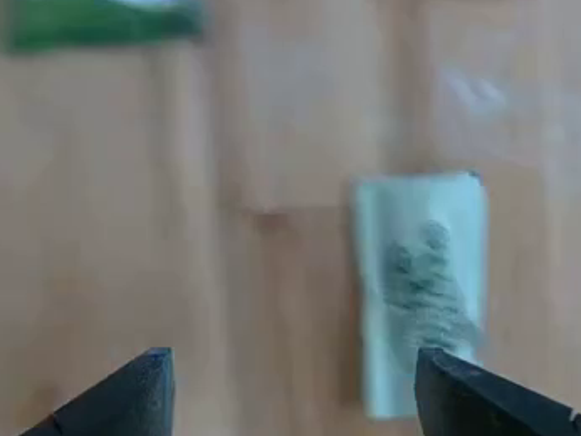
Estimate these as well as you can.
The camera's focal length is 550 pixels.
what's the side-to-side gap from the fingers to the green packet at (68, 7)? 5.3 cm left.
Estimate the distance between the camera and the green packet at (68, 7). ~12.7 cm.
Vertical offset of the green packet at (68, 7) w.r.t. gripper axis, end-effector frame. 7.0 cm up.
